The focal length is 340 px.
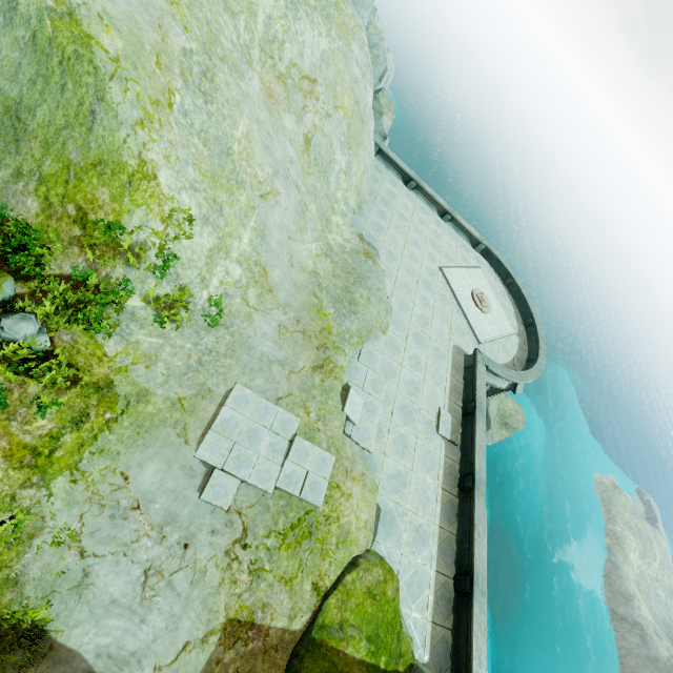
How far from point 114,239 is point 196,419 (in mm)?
5295

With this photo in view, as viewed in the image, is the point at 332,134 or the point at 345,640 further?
the point at 332,134

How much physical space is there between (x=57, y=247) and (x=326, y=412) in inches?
351

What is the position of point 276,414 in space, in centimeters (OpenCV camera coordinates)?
(-190, 247, 1060)

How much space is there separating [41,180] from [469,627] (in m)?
17.8

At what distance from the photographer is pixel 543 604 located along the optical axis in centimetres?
3325

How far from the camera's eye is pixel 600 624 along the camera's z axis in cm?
3319

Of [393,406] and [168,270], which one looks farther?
[393,406]

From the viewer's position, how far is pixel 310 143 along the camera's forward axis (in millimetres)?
15945

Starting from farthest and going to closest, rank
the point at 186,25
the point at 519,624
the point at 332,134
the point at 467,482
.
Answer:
the point at 519,624 > the point at 332,134 > the point at 467,482 > the point at 186,25

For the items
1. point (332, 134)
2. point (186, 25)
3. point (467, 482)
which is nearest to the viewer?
point (186, 25)

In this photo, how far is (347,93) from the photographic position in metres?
17.3

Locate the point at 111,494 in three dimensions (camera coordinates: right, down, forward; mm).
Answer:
(-5129, 3616, 7688)

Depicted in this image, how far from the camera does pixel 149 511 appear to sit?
7953mm

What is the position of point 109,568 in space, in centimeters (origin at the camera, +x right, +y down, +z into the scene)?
(-486, 497, 721)

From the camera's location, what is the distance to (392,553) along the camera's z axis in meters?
11.6

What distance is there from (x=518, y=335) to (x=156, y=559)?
81.9 feet

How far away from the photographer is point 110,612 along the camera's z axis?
6863 mm

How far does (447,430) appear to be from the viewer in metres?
15.7

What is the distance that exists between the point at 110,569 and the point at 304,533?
465cm

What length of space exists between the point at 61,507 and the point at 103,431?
163 centimetres

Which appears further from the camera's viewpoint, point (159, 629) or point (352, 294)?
point (352, 294)

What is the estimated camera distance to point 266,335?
38.6 feet
